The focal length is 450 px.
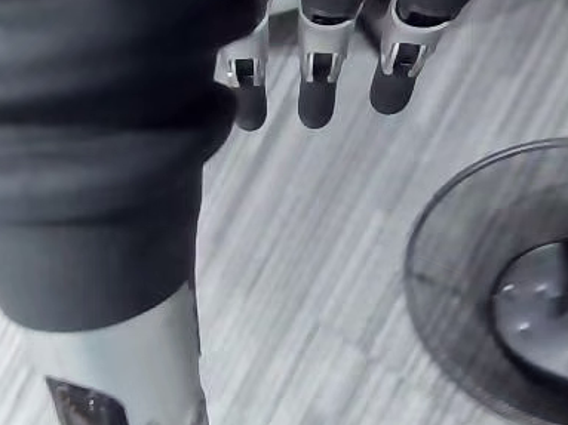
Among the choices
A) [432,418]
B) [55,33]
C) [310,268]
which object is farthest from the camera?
[310,268]

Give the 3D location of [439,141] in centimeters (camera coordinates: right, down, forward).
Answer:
(23.4, -11.0, 69.6)

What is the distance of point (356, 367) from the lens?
66.9 cm

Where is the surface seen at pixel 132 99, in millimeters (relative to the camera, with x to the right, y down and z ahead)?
(-15, -12, 45)

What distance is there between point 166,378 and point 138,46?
4.3 cm

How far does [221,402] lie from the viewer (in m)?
0.774

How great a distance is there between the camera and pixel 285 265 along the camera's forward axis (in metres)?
0.784

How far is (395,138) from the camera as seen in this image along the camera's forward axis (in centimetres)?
73.8

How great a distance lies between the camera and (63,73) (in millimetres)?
41

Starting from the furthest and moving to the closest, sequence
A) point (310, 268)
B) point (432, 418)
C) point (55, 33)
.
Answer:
point (310, 268), point (432, 418), point (55, 33)

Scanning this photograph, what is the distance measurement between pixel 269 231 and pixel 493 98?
418 mm

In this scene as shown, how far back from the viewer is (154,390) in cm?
6.1

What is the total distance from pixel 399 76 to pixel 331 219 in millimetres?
612

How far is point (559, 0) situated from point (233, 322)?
0.714m

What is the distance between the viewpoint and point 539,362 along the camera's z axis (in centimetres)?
53.6

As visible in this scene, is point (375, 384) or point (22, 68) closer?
point (22, 68)

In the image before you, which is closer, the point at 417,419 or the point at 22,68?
the point at 22,68

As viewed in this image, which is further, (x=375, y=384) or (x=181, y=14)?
(x=375, y=384)

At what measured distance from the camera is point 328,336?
27.74 inches

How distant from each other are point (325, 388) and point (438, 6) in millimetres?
654

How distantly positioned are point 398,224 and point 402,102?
0.545m

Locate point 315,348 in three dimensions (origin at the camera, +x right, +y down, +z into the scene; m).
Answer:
(0.046, 0.212, 0.711)

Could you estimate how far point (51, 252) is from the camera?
0.049m
